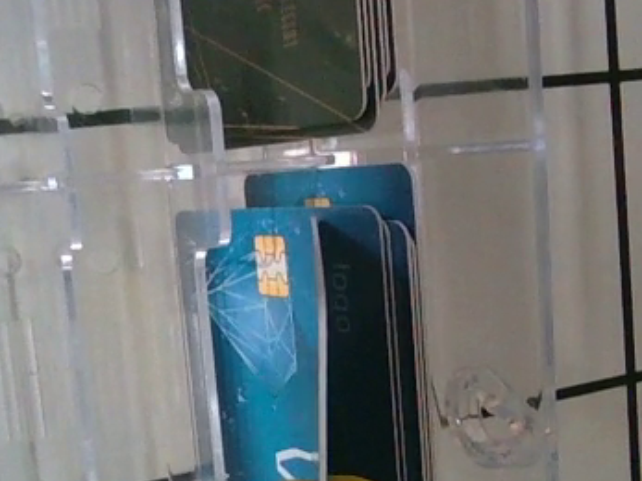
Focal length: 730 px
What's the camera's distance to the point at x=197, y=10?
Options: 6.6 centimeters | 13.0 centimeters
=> 13.0 centimeters
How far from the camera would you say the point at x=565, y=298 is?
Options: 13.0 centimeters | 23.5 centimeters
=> 23.5 centimeters
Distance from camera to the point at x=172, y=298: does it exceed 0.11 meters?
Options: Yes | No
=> Yes
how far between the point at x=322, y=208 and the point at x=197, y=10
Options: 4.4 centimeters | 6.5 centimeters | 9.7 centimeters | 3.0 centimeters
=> 4.4 centimeters
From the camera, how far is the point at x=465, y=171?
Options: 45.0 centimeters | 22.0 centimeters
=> 22.0 centimeters
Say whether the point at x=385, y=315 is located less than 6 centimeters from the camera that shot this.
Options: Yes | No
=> No
